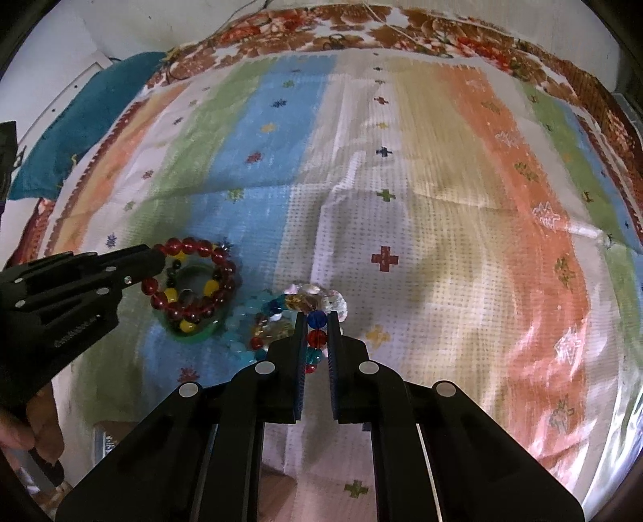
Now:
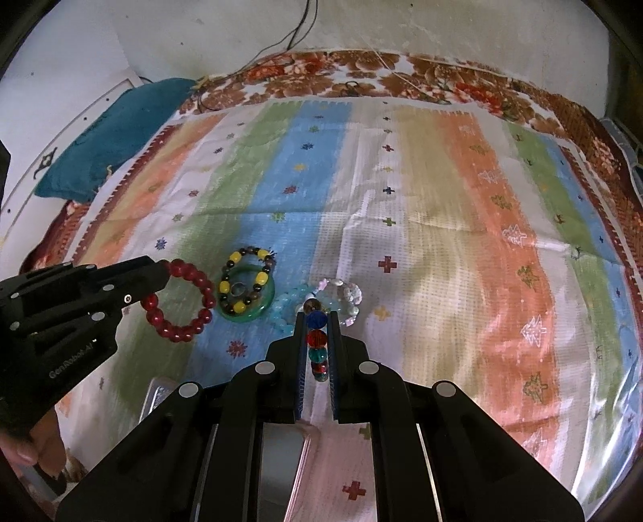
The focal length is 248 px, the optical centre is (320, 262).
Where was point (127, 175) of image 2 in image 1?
[91, 162]
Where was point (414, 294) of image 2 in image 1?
[424, 305]
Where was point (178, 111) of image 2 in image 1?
[146, 86]
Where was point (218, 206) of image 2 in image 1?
[170, 187]
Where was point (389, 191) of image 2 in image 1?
[384, 152]
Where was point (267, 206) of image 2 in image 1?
[224, 182]
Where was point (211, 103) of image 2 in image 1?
[180, 72]
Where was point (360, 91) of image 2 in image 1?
[345, 44]
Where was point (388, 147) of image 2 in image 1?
[381, 100]
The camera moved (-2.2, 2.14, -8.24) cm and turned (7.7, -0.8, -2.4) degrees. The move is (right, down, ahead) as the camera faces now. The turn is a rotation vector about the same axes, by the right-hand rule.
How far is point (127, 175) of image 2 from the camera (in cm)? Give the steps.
Same point in image 1: (91, 162)
Lens distortion: too large to triangulate
Depth by eye ≈ 49.4 cm
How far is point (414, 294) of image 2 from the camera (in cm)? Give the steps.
Same point in image 1: (424, 305)
Lens distortion: too large to triangulate
Depth by eye ≈ 23.7 cm
